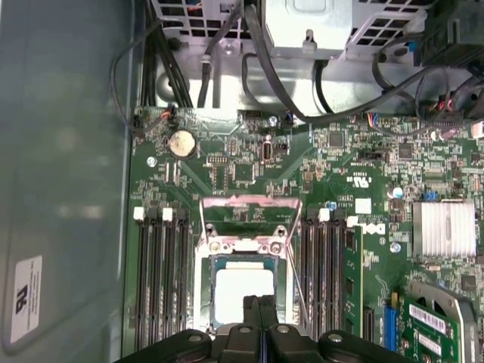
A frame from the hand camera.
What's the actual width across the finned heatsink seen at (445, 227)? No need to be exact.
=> My estimate is 5 centimetres.
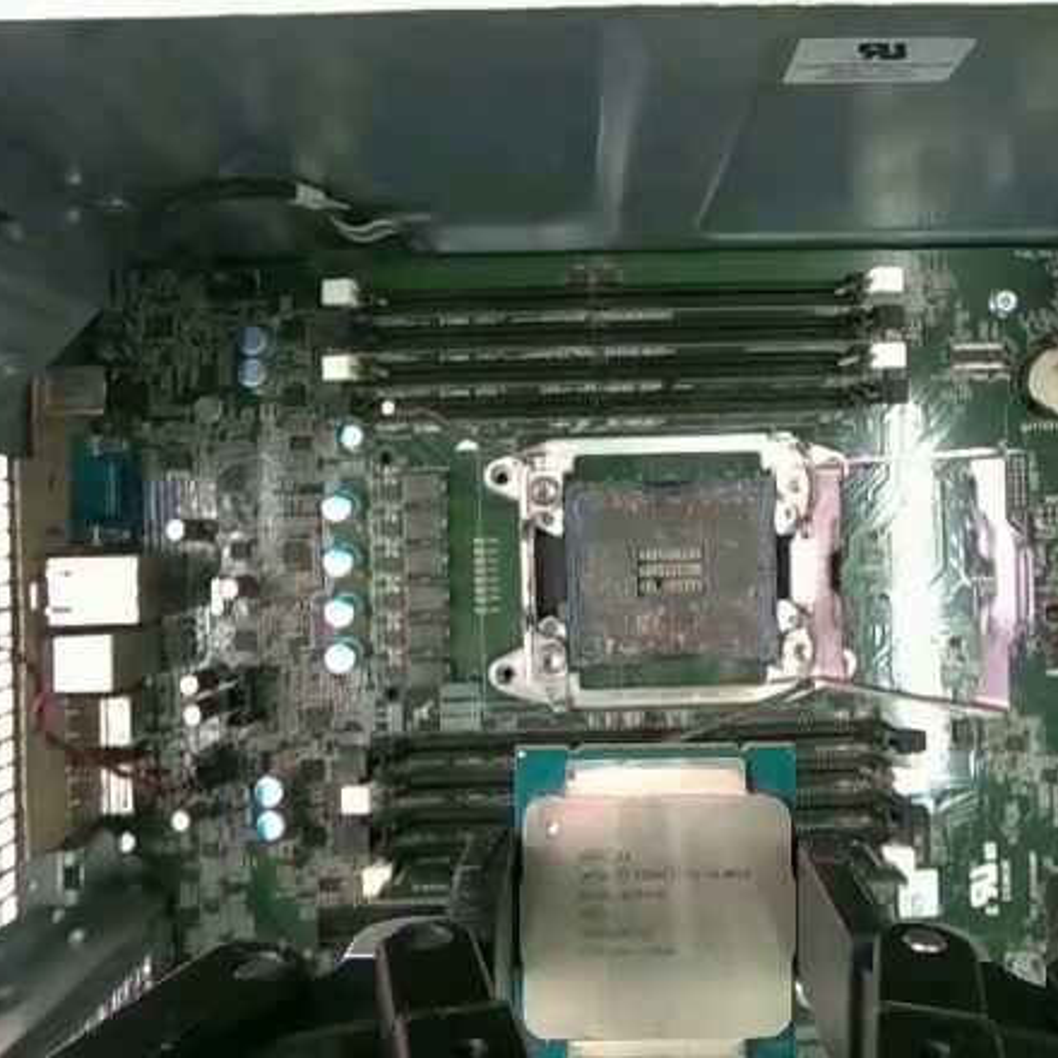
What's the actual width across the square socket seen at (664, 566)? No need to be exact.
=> My estimate is 9 centimetres.
